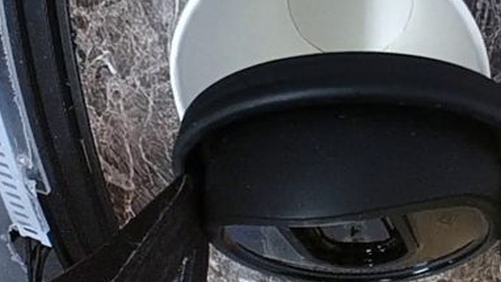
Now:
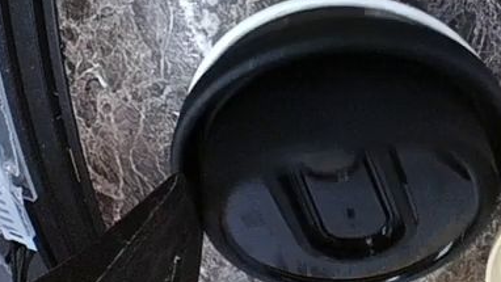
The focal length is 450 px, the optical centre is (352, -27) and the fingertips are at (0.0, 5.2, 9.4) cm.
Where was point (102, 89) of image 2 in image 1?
[112, 76]
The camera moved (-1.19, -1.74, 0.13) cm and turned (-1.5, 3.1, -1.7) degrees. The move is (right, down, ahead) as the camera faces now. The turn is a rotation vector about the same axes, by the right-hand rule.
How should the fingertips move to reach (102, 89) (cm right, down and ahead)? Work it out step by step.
In image 1: (112, 76)
Lens distortion: too large to triangulate
Depth by eye ≈ 23.1 cm
Right of the camera ≈ -14.7 cm
Down from the camera ≈ 6.9 cm
Offset = (right, down, depth) − fingertips = (-14.7, 6.9, 23.1) − (0.0, 5.2, 9.4) = (-14.7, 1.7, 13.7) cm
If I closed now, would that point be between the fingertips? no
